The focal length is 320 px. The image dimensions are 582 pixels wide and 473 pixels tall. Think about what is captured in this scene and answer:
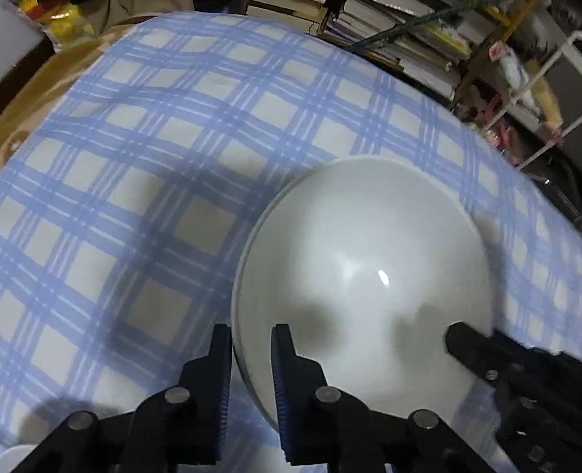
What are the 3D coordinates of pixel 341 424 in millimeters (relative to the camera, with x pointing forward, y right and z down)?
(63, 13, 43)

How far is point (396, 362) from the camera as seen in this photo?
158 millimetres

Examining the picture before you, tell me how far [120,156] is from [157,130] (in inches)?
1.25

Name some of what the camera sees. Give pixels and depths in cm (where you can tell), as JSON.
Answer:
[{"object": "blue checked tablecloth", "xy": [132, 163], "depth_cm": 18.3}, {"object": "large white bowl", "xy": [365, 279], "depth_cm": 17.4}, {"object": "small white bowl", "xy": [10, 462]}]

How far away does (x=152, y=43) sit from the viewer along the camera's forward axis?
24.2 centimetres

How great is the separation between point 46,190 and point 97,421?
184mm

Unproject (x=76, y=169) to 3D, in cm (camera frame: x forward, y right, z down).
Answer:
(17.8, -14.4, -4.8)

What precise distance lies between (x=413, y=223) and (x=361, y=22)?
764mm

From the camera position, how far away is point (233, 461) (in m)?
0.138

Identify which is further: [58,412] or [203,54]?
[203,54]

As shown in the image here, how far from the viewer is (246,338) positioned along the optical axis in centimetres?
10.9

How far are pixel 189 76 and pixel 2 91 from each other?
876 millimetres

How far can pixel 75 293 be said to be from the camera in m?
0.149

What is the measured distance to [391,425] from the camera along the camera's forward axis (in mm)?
68

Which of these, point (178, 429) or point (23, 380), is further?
point (23, 380)

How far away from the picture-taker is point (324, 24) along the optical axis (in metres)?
0.715

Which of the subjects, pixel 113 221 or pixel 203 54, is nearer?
pixel 113 221

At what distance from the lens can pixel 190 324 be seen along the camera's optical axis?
157 mm
